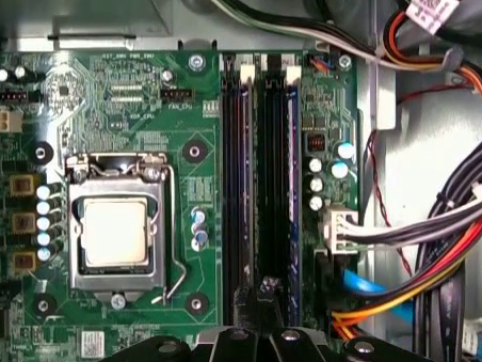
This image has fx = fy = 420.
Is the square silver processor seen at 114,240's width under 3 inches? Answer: Yes.
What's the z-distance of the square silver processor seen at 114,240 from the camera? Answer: Its depth is about 7.9 inches.
